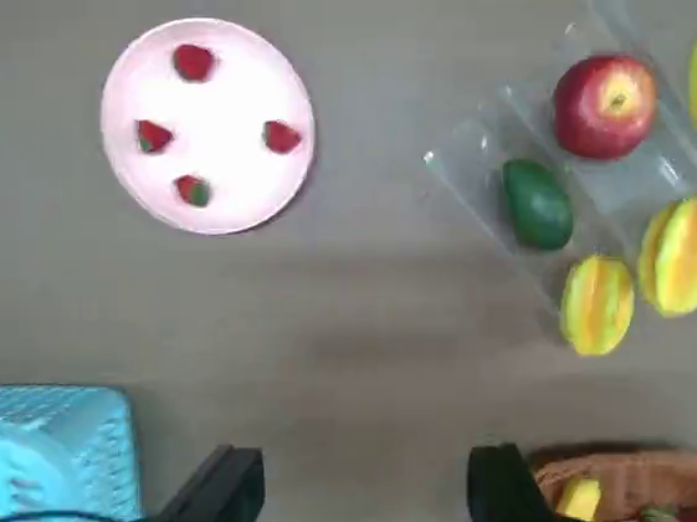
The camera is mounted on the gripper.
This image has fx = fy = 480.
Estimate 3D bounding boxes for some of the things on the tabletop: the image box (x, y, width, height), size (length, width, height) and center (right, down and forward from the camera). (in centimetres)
1. pink plate: [101, 19, 213, 216]; [19.7, 19.6, 2.0]; [-13.5, -12.9, 50.8] cm

